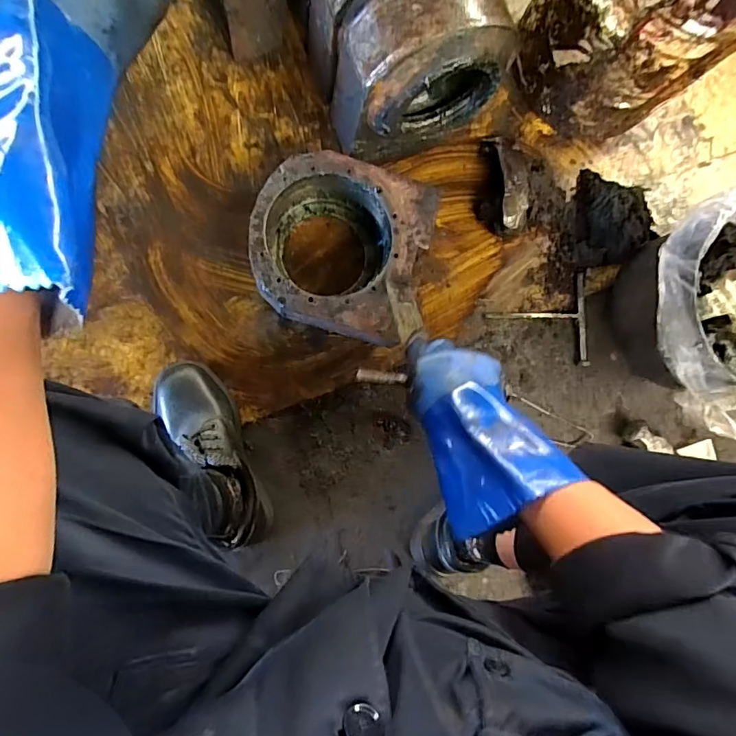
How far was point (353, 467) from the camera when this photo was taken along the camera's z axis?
0.72 meters

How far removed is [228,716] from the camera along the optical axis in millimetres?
250

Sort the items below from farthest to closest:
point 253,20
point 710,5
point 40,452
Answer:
1. point 253,20
2. point 710,5
3. point 40,452

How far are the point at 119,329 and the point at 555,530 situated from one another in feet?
2.00

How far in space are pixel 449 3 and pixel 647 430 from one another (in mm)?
657

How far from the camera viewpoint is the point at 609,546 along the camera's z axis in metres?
0.31

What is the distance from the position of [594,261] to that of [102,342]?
0.76 m

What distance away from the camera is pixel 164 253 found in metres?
0.69

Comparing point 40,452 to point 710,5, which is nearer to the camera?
point 40,452

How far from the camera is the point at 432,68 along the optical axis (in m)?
0.56

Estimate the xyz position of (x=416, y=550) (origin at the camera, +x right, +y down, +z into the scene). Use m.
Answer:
(0.070, 0.263, 0.693)

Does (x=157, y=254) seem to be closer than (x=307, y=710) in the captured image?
No

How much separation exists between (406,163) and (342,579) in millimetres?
616

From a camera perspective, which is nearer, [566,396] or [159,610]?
[159,610]

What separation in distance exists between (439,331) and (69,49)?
0.62 metres

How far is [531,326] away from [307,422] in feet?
1.27

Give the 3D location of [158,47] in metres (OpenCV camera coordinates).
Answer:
(-0.308, -0.471, 0.707)

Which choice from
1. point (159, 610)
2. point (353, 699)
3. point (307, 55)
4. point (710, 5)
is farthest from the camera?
point (307, 55)

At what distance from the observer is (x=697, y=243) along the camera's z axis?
653 mm

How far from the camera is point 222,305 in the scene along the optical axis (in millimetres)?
699

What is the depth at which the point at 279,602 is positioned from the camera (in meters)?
0.35

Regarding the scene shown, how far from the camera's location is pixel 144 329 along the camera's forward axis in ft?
2.23

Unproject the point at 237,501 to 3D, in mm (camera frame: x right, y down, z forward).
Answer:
(-159, 164, 591)
